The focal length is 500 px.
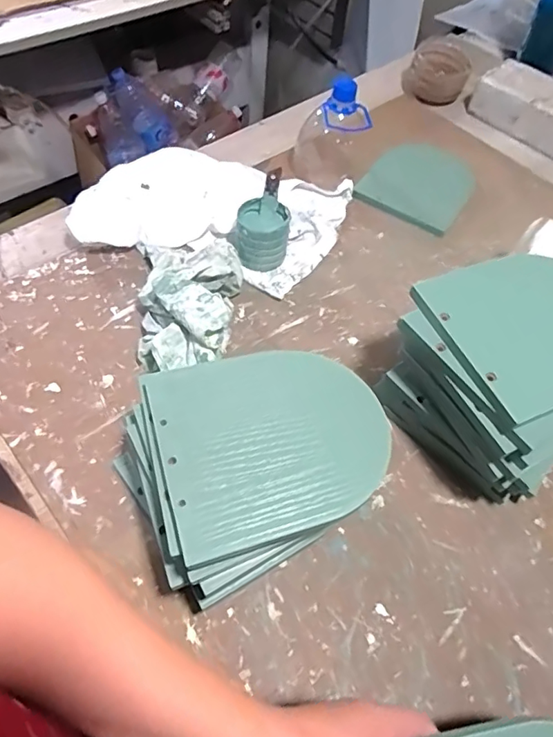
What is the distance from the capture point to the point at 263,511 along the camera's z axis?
34.7cm

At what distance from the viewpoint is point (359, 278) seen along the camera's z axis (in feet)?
2.141

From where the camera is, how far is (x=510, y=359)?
406 millimetres

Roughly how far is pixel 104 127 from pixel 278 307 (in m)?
1.200

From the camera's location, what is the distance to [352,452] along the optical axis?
1.225ft

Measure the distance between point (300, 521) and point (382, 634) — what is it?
0.161 meters

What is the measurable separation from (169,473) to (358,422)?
0.481 ft

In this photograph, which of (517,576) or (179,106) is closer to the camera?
(517,576)

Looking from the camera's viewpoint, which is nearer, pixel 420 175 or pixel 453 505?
pixel 453 505

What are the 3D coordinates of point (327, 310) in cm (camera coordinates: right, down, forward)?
(6.2, -7.1, 61.4)

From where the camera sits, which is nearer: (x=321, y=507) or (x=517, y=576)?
(x=321, y=507)

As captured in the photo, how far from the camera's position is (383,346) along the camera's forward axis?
23.41 inches

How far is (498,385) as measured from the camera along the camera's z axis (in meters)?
0.395

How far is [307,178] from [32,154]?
1.115m

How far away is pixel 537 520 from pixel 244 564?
31.0 centimetres

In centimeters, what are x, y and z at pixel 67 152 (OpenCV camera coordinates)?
(-62.6, -64.7, 149.9)

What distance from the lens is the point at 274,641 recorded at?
16.28 inches

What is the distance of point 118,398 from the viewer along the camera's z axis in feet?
1.712

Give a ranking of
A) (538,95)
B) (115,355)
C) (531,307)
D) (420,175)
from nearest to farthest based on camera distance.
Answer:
(531,307)
(115,355)
(420,175)
(538,95)

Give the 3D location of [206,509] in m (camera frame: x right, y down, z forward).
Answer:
(-0.048, 0.097, 0.345)

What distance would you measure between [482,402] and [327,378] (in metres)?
0.127

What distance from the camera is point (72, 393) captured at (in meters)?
0.522

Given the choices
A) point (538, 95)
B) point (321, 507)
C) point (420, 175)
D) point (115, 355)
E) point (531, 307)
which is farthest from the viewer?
point (538, 95)
